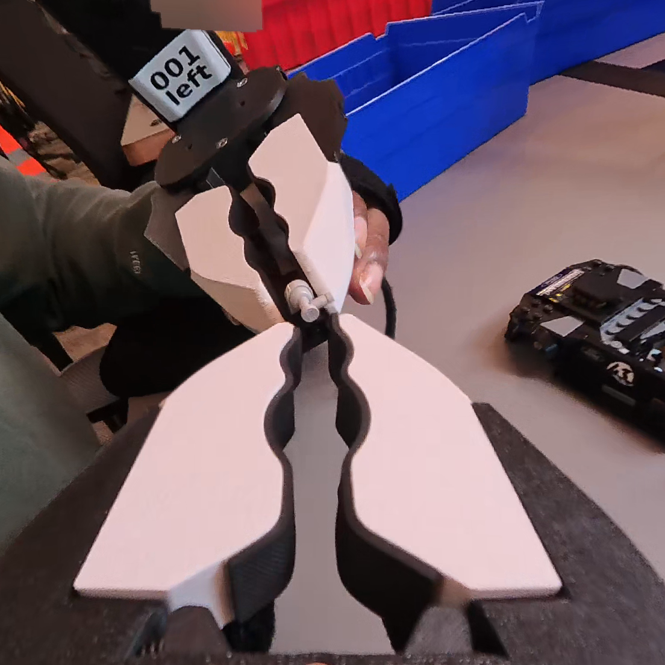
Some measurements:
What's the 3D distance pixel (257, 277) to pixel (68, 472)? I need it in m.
Approx. 0.171 meters
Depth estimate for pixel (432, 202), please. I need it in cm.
Approx. 46.5 centimeters
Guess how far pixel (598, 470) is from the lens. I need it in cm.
Approx. 22.2 centimeters
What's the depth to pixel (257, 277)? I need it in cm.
Approx. 15.4 centimeters
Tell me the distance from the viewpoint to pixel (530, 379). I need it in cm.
Approx. 27.2 centimeters
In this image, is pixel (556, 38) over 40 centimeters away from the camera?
Yes
